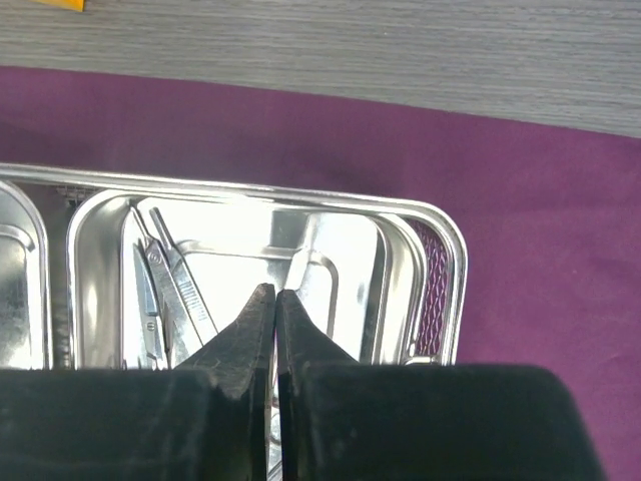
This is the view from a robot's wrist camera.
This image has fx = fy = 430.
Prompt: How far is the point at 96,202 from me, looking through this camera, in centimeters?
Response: approx. 18 centimeters

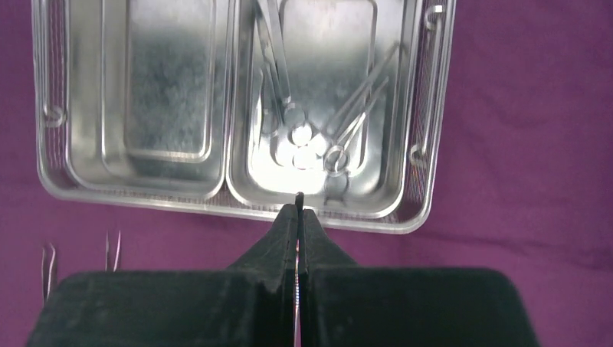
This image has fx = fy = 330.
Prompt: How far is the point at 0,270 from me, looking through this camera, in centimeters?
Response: approx. 38 centimeters

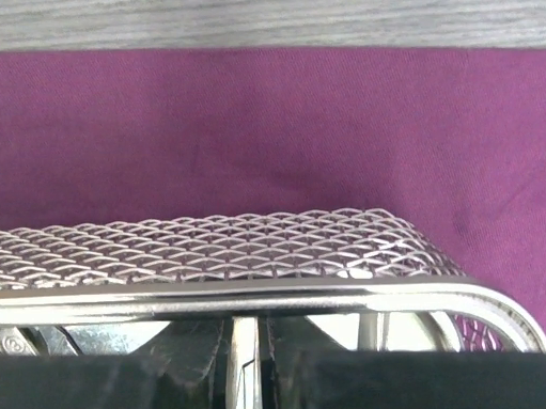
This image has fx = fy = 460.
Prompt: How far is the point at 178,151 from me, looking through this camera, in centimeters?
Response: approx. 14 centimeters

